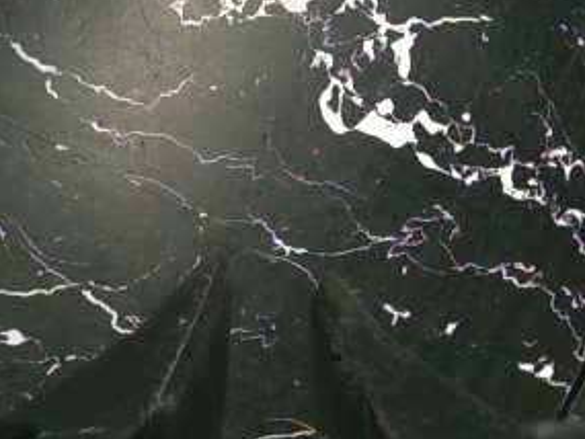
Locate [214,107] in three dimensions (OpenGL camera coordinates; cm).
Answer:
(-2.9, 4.1, -29.6)

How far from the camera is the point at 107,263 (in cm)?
29.1

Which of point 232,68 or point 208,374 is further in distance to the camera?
point 232,68

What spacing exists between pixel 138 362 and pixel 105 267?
0.655 feet

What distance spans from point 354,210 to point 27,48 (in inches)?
5.74

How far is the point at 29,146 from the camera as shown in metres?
0.27

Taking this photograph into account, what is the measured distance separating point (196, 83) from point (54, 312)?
0.10 m

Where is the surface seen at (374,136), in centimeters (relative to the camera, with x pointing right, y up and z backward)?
(3.4, 3.4, -33.3)

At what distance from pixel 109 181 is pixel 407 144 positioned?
12.8 cm

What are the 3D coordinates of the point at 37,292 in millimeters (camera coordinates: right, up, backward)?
(-89, -25, -282)

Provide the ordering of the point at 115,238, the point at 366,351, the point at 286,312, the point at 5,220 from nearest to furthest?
the point at 366,351 < the point at 5,220 < the point at 115,238 < the point at 286,312

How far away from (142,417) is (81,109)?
0.686 feet

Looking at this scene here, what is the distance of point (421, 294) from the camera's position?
36.6 centimetres

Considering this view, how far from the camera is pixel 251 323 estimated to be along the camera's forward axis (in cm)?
32.7

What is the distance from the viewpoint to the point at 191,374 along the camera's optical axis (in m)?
0.10

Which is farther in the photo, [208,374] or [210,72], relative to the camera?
[210,72]

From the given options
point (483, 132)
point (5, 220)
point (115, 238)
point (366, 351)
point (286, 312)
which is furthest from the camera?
point (483, 132)

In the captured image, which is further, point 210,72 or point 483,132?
point 483,132

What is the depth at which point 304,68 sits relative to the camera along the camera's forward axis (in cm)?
31.0

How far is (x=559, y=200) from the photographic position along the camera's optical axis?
39.3 centimetres

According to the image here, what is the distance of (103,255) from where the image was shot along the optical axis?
0.29 metres

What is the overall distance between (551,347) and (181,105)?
0.24 m

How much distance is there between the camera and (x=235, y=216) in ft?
1.02
